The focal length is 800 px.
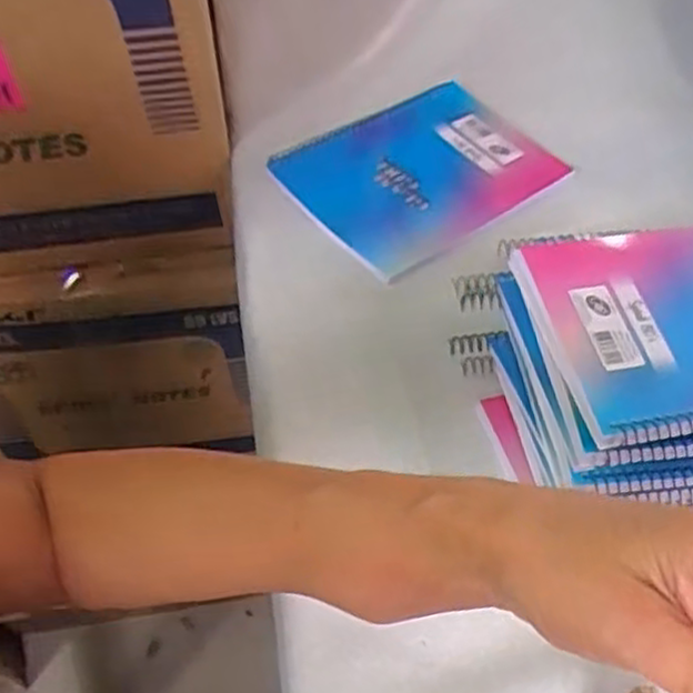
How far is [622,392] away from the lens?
16.31 inches

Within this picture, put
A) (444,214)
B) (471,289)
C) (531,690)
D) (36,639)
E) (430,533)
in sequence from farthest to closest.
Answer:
(36,639) > (444,214) > (471,289) > (531,690) > (430,533)

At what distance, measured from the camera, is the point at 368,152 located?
68.5 centimetres

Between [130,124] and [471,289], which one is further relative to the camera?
[130,124]

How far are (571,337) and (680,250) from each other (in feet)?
0.33

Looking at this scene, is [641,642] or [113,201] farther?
[113,201]

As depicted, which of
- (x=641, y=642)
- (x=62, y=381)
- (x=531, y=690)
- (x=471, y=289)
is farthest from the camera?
(x=62, y=381)

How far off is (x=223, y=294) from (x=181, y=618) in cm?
70.7

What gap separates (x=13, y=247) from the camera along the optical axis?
74.6 cm

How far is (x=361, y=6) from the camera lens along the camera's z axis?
35.23 inches

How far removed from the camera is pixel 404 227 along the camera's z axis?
0.66 metres

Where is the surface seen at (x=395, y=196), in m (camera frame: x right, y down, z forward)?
(0.043, -0.110, 0.673)

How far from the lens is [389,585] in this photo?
267 millimetres

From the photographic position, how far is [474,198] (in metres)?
0.68

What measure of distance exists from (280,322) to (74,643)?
0.96m

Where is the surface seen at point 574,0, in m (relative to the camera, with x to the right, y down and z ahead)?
(0.217, -0.308, 0.814)

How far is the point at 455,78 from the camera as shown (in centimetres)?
74.3

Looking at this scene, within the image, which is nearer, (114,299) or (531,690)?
(531,690)

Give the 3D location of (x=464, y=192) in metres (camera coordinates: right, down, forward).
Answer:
(0.098, -0.116, 0.682)

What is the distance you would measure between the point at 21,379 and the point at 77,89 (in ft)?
1.01

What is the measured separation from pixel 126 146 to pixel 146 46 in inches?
3.11

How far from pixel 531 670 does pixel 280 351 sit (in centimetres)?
29.2

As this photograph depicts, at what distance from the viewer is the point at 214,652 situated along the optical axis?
125.1cm
